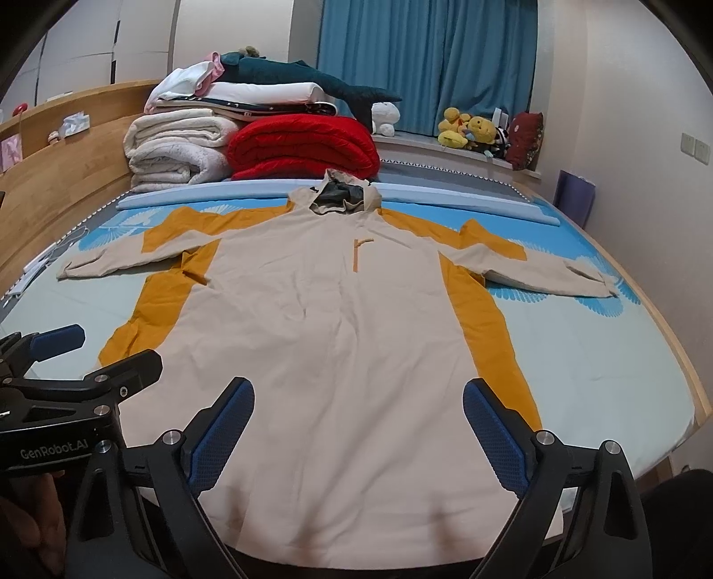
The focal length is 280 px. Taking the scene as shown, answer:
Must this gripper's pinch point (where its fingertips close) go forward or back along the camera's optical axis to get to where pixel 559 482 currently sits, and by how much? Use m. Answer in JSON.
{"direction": "back", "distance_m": 0.084}

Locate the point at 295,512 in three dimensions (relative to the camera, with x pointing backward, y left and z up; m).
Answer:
(-0.191, 0.056, -0.194)

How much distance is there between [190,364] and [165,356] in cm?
4.2

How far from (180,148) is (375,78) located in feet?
4.84

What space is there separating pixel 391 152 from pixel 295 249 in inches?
41.94

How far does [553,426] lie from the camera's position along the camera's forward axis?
10.14 inches

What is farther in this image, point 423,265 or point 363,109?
point 363,109

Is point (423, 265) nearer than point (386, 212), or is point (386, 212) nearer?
point (423, 265)

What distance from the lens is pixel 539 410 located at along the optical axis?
27.8cm

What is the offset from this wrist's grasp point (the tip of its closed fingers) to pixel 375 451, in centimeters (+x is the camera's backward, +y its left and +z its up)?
(-11.6, -1.8, -11.4)

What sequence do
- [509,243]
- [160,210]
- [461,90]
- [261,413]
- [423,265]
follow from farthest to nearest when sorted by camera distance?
[461,90], [160,210], [509,243], [423,265], [261,413]

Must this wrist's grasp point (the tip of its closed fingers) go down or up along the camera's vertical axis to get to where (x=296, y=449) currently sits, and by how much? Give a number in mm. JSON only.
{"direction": "down", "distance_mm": 112}

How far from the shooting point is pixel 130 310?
36.6 centimetres

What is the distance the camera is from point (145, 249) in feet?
1.58

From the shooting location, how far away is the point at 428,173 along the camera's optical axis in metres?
1.20

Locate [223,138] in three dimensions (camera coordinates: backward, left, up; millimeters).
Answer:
(-825, 513, 627)

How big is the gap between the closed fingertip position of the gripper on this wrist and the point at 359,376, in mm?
185

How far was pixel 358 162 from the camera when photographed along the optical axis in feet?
2.84

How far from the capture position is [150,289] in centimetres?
33.4

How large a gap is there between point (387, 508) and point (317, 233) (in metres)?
0.52

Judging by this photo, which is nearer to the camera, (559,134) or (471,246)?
(471,246)

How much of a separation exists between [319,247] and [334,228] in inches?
3.76

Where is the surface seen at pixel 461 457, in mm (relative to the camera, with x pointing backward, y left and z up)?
(-238, -109, -163)

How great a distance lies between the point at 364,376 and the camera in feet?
1.00

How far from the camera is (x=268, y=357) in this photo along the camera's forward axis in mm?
315

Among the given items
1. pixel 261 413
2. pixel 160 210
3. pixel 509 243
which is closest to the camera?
pixel 261 413

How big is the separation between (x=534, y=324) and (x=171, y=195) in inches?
44.65
